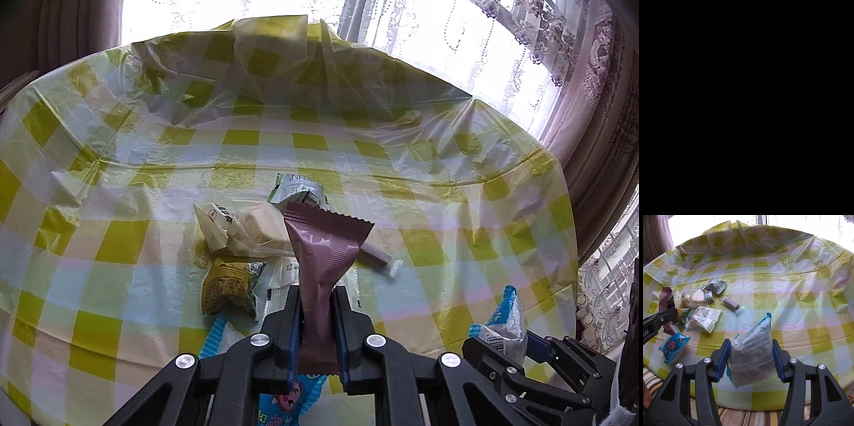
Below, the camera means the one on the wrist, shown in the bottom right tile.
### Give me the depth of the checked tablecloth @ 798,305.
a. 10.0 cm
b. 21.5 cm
b.

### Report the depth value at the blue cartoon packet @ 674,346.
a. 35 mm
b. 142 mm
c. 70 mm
b.

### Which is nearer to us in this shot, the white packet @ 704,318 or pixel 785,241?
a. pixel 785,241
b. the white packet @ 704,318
b.

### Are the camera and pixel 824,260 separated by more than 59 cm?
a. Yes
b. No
b.

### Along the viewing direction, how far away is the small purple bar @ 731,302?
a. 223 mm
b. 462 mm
a.

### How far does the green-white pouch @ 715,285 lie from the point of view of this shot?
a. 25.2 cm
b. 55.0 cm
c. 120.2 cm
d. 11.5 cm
a.

